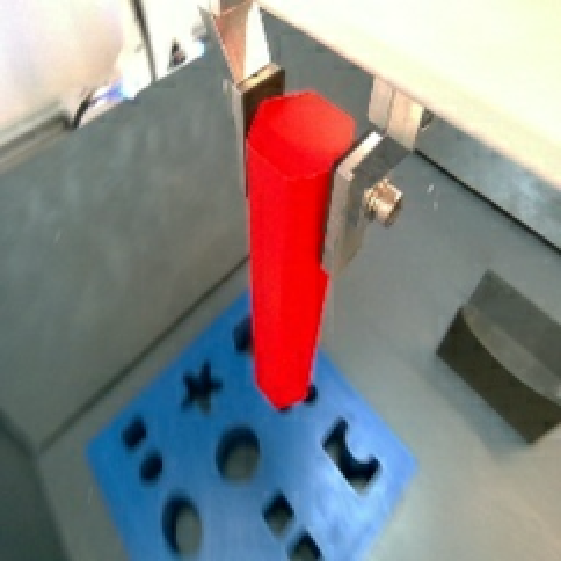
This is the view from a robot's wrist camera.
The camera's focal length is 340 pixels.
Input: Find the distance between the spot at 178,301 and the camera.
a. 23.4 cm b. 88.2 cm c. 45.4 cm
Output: c.
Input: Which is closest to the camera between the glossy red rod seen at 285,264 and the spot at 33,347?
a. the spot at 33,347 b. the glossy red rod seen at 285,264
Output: b.
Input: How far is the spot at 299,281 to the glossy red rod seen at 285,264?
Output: 1.2 cm
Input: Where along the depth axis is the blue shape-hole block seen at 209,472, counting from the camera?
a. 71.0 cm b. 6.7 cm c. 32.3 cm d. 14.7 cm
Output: c.
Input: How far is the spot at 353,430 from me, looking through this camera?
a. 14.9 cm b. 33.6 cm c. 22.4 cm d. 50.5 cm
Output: b.
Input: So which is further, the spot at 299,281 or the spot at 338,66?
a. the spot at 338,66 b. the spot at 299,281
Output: a.
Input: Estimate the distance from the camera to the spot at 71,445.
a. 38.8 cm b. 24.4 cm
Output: a.
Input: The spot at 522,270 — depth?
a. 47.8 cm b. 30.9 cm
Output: a.
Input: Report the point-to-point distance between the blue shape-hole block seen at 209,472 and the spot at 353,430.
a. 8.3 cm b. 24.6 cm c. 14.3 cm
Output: c.
